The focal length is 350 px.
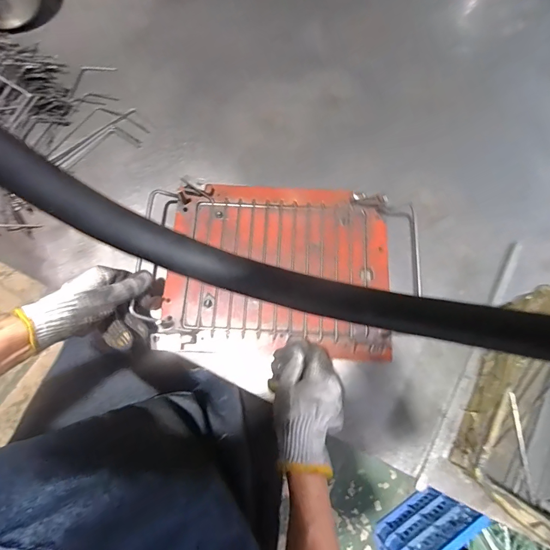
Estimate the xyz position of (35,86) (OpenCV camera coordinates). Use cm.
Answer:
(-39.9, -31.5, 58.9)

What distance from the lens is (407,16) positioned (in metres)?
0.617

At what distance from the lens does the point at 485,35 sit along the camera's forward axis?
61.8 cm

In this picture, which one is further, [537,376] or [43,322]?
[537,376]

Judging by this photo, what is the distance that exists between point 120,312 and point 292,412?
0.782 ft

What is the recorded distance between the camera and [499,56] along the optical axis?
0.598 m

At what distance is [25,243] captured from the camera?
0.509 meters

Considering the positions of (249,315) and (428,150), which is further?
(428,150)

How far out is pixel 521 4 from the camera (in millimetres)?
677

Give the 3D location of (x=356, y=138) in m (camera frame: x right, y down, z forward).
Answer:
(0.131, -0.220, 0.565)

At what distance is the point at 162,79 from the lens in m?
0.594

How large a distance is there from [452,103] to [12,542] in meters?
0.718

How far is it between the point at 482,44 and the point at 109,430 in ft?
2.670

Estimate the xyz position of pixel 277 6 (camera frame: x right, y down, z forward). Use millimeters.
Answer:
(4, -469, 614)

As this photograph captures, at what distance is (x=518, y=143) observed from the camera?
1.810ft

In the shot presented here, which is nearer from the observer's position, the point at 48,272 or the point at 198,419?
the point at 48,272

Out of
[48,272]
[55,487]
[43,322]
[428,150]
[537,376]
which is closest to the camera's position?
[55,487]

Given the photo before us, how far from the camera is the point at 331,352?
45.7cm

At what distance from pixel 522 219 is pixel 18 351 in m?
0.666

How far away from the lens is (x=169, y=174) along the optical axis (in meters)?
0.546

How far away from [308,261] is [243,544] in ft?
1.068

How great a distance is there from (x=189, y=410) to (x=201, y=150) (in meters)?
0.412

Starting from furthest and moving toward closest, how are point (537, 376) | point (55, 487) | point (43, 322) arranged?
1. point (537, 376)
2. point (43, 322)
3. point (55, 487)
